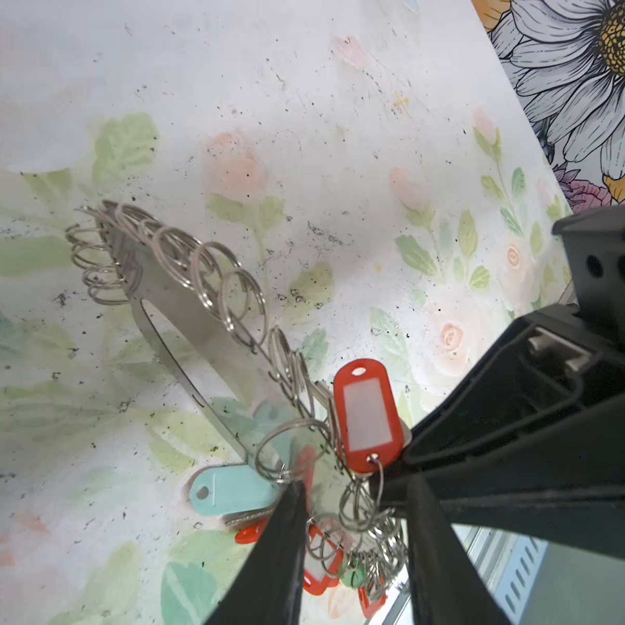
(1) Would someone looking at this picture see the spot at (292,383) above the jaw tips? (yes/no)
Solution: Yes
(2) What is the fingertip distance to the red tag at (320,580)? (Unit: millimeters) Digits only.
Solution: 159
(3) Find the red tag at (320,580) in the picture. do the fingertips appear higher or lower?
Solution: Higher
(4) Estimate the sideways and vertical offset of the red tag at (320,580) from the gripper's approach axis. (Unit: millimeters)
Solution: 21 to the left and 147 down
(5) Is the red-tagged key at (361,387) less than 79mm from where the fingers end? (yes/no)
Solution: Yes
